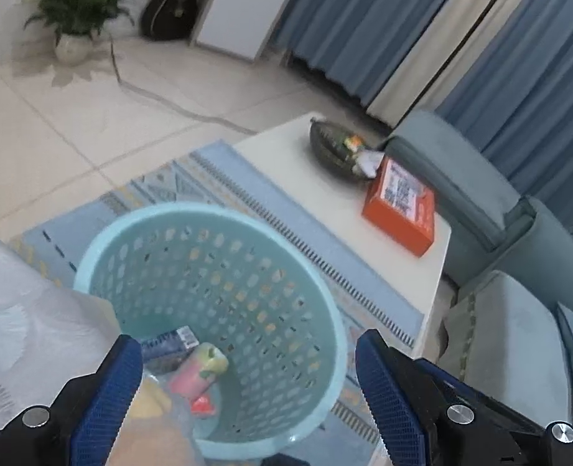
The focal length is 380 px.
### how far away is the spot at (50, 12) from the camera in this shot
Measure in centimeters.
127 centimetres

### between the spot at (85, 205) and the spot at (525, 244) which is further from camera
the spot at (525, 244)

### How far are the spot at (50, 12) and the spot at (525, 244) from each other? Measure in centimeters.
229 centimetres

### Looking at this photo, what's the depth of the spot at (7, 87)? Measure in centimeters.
124 centimetres

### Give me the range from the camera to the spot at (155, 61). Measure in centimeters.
194 centimetres

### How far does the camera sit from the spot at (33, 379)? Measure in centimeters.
15 centimetres

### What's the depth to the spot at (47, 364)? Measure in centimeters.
16 centimetres

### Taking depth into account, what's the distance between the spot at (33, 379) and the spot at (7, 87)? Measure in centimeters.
169 centimetres

